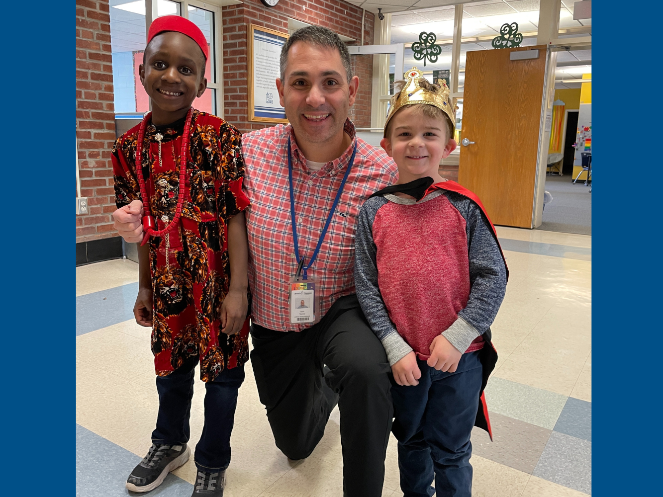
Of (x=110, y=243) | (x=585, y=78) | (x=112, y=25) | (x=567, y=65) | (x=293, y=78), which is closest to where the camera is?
(x=293, y=78)

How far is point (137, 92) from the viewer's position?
511 centimetres

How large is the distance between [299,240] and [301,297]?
0.52 ft

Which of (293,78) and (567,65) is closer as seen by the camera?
(293,78)

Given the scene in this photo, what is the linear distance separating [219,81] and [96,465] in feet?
14.6

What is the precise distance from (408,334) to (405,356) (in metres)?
0.07

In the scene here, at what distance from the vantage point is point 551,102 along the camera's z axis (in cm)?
567

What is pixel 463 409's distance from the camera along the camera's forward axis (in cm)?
120

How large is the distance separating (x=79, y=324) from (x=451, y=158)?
5162 mm

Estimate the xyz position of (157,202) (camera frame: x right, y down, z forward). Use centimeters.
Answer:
(-45, -12, 134)

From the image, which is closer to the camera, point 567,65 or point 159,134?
point 159,134

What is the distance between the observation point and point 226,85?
17.4 ft

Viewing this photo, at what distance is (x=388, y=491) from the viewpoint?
58.1 inches

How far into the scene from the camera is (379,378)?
115 cm

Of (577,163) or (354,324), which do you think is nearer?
(354,324)

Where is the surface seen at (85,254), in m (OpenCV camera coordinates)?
(-1.88, 0.05, 3.93)

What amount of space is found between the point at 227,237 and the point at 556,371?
5.42 feet

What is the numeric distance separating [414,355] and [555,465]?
0.79 meters

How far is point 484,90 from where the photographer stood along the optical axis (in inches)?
230

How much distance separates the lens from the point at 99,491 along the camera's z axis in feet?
4.77

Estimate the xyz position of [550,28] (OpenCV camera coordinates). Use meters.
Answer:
(2.42, -2.44, 5.66)

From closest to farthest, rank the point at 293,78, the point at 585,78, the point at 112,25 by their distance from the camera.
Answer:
the point at 293,78, the point at 112,25, the point at 585,78

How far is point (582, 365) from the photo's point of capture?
2333mm
